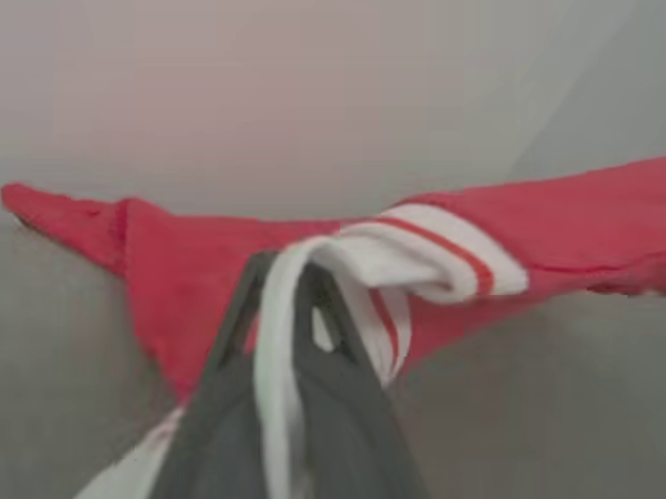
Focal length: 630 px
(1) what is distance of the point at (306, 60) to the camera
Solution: 17.6 inches.
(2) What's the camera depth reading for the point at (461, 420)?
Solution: 14.0 inches.
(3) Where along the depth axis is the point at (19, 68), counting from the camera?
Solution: 14.1 inches.
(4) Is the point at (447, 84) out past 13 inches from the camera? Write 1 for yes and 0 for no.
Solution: 1
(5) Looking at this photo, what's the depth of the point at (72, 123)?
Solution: 15.8 inches.
